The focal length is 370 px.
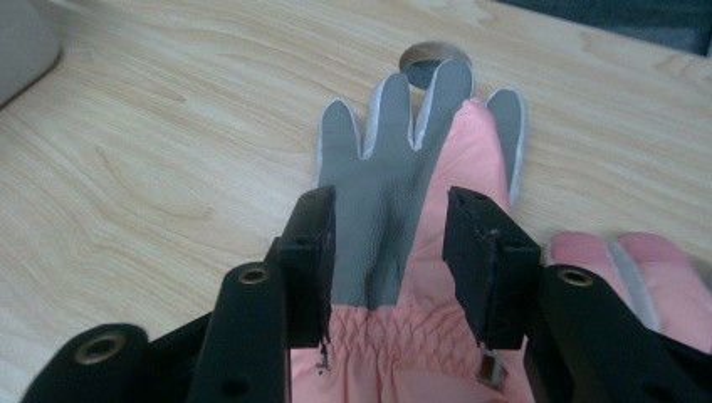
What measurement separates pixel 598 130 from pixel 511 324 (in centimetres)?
19.6

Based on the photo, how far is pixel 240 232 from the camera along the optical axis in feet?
0.66

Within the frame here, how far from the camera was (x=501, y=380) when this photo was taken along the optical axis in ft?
0.34

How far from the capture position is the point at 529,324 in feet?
0.24

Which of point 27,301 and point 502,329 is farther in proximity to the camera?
point 27,301

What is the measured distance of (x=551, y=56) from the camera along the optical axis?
0.25m

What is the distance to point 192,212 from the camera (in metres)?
0.21

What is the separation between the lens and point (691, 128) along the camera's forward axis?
8.60 inches

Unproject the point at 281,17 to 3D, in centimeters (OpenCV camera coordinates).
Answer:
(-5.8, -14.4, 28.6)

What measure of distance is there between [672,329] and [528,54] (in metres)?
0.19

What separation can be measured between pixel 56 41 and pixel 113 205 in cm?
15.6

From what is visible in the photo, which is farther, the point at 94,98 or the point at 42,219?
the point at 94,98

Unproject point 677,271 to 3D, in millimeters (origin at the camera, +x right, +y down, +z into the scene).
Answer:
(130, 28, 146)

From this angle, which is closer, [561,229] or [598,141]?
[561,229]

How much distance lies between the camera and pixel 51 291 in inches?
7.51

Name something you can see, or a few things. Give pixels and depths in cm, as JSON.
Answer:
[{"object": "pink glove", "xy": [403, 193], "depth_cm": 16.7}, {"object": "desk", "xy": [151, 143], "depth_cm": 23.3}]

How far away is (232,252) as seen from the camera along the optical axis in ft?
0.64

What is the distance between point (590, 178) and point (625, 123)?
0.166ft
